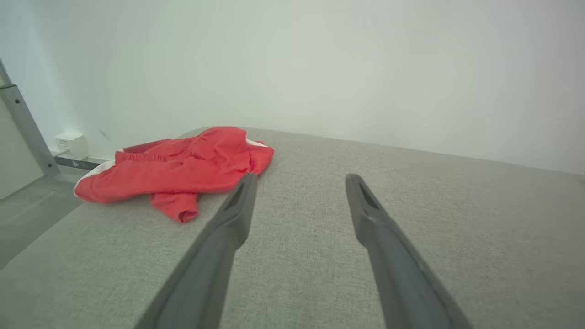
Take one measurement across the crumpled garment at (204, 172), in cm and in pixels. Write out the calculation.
Real size ≈ 25.4 cm
Edges: (86, 201), (272, 157)
Size in pixels = √((272 − 86)² + (201 − 157)²) = 191 px
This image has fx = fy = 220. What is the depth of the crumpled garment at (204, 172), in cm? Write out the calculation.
Depth = focal length × real size / size in pixels = 220 × 25.4 / 191 = 29.3 cm
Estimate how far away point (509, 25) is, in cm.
47.9
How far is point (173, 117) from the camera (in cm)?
70.5
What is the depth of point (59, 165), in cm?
79.1
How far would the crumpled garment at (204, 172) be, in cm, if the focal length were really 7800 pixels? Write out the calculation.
Depth = focal length × real size / size in pixels = 7800 × 25.4 / 191 = 1037.3 cm
